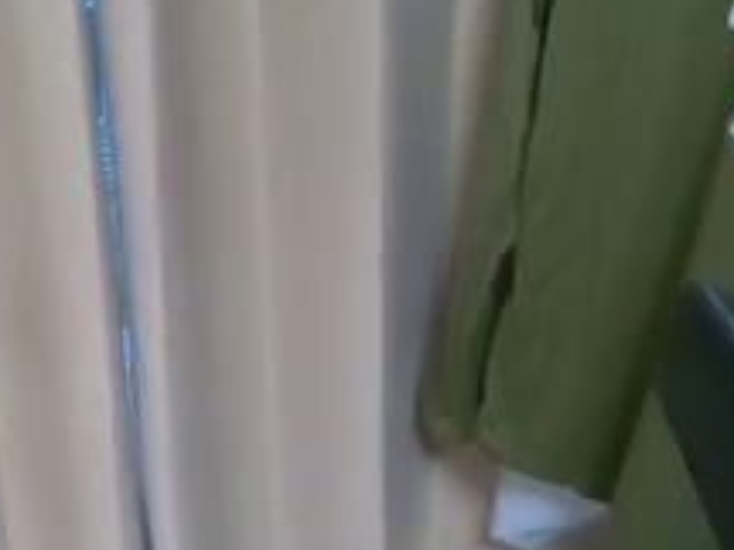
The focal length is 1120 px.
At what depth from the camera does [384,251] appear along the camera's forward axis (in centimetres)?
78.4

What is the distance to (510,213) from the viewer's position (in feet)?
2.218

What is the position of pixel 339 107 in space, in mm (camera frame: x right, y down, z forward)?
(-21, -107, 737)

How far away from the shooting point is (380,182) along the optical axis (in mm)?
755

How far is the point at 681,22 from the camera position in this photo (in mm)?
583

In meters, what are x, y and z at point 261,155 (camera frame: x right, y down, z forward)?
(-0.074, -0.081, 0.766)

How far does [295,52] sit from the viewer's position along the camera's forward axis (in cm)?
72.3

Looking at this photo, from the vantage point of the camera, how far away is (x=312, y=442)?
2.931 ft

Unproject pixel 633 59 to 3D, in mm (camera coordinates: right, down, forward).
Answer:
(130, -107, 602)

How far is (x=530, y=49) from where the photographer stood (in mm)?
622

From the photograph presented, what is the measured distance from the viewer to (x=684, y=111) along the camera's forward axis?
23.92 inches

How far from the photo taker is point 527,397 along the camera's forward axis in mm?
741
